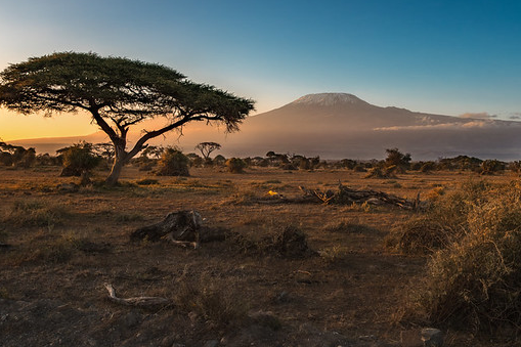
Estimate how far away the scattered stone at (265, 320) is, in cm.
416.0
